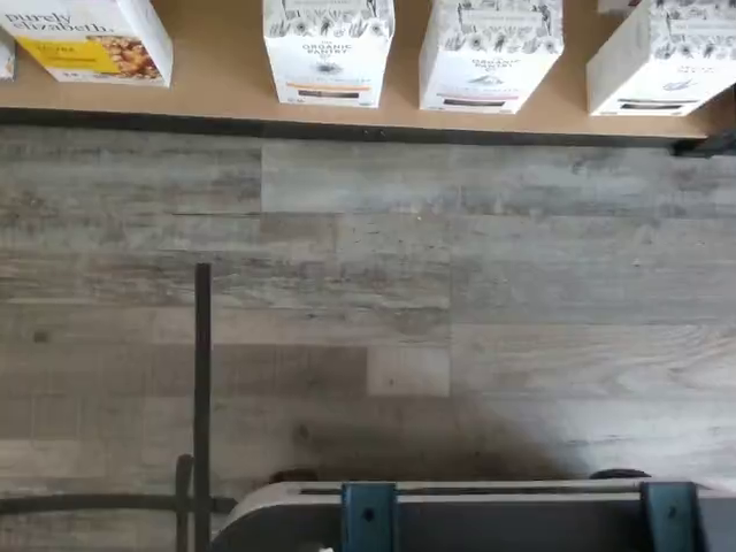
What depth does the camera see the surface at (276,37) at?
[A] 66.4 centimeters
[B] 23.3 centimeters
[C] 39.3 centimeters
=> A
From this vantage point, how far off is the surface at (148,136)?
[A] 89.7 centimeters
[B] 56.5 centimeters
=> A
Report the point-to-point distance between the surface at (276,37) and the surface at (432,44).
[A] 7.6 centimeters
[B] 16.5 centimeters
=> B
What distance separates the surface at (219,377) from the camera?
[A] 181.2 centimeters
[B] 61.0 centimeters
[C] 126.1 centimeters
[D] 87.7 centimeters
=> D
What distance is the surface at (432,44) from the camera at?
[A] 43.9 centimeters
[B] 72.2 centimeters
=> B
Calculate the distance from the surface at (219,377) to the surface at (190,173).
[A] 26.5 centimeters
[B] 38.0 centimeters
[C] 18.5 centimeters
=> A
